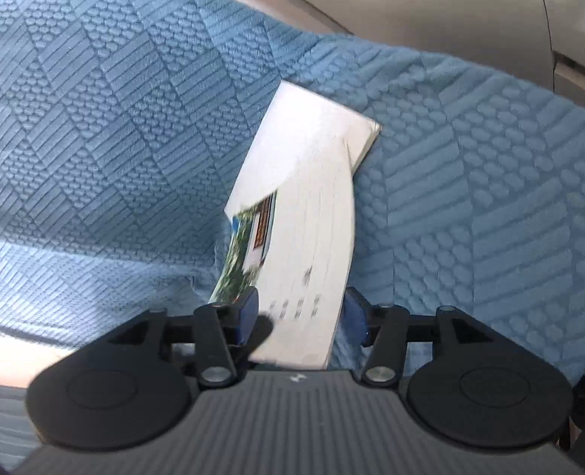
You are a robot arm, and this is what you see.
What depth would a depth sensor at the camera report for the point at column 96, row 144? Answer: The camera is 240mm from the point at column 96, row 144.
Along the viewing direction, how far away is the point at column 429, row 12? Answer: The camera is 213mm from the point at column 429, row 12.
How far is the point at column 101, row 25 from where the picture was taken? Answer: It's roughly 162mm from the lens.
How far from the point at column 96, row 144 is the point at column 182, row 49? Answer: 139mm or so.
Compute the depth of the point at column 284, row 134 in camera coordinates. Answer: I'd estimate 280mm.
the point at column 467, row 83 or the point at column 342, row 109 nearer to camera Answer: That's the point at column 467, row 83.
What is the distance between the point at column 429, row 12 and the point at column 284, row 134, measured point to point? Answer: approx 234mm
